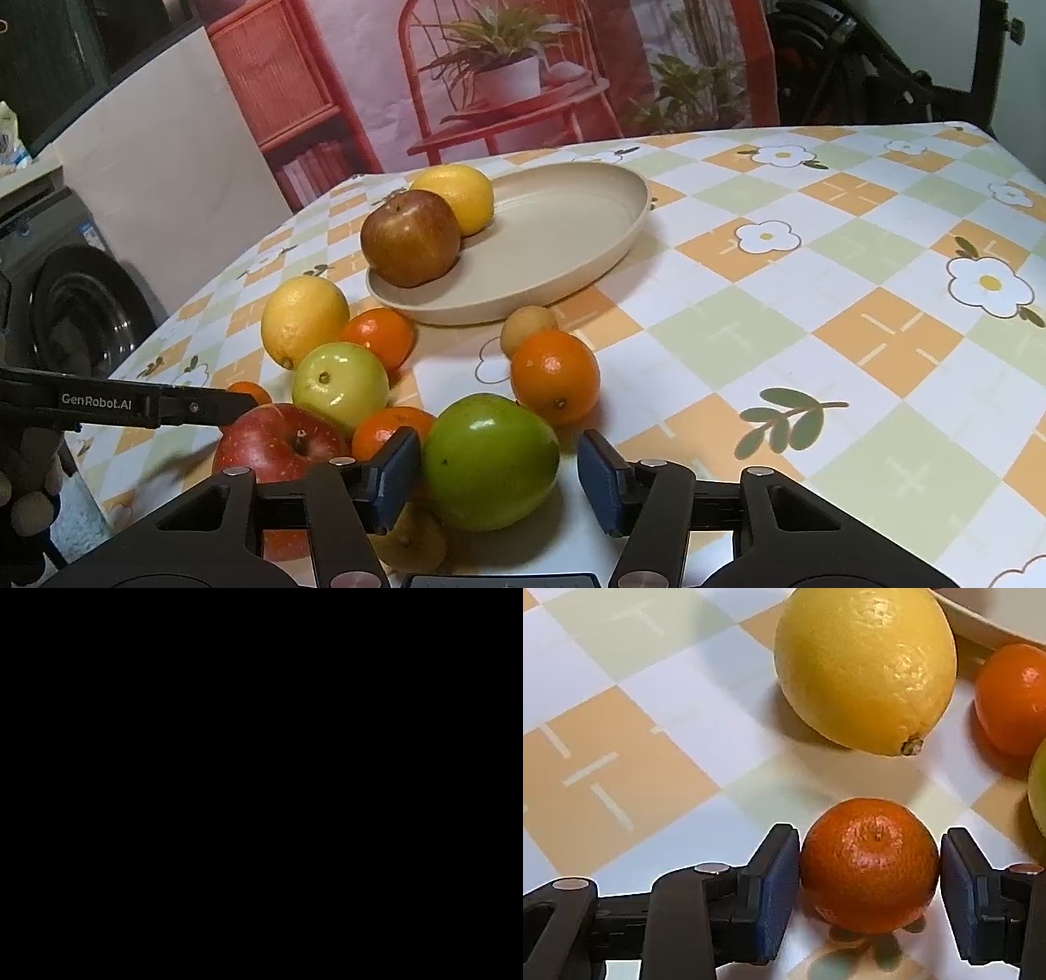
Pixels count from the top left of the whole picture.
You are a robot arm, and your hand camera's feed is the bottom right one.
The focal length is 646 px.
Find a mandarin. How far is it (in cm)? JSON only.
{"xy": [869, 866], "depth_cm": 14.3}
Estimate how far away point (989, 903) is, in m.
0.109
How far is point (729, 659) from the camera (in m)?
0.231
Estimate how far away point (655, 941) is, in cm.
8.0
